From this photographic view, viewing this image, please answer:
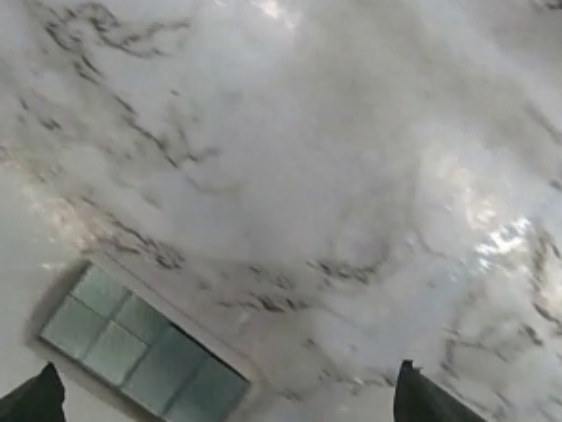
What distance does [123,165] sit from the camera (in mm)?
193

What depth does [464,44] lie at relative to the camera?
0.191 m

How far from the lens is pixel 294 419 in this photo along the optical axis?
0.204 m

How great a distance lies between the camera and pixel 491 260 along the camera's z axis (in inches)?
7.82

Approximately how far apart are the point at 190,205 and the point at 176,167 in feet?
0.034

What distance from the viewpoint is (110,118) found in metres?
0.192

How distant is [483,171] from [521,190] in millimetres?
11

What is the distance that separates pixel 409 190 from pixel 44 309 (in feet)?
0.337

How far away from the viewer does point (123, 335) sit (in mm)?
196

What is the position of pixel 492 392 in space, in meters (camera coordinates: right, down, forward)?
(0.059, 0.051, 0.204)

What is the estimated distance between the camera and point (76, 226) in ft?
0.641

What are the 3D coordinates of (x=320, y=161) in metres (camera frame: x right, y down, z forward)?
(0.010, -0.012, 0.194)

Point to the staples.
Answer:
(144, 352)

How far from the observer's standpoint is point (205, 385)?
190 millimetres

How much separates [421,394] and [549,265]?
0.292ft
